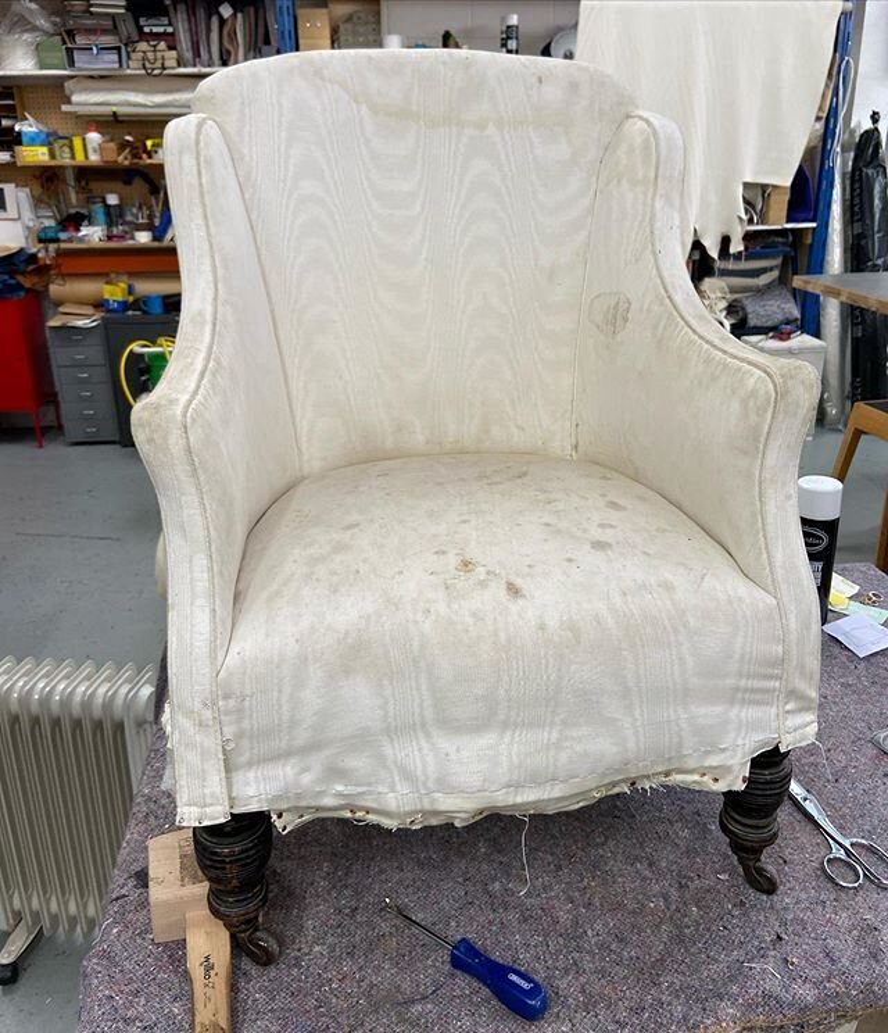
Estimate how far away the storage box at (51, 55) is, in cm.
332.2
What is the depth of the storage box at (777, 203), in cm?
322.1
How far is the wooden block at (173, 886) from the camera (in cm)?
87.7
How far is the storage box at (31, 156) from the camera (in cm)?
338.3
